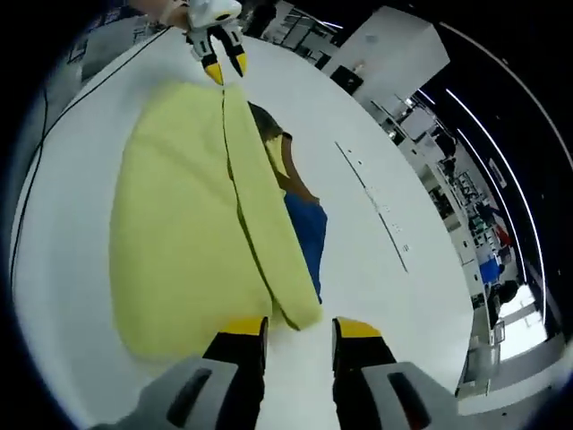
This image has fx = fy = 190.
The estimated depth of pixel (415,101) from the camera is 376.7 centimetres.
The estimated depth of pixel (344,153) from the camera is 35.3 centimetres.
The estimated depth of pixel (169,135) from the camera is 15.8 centimetres.
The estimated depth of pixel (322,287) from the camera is 17.6 centimetres.
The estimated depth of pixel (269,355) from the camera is 12.0 centimetres.
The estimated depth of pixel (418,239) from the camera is 37.0 centimetres.
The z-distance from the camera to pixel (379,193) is 35.2 centimetres.
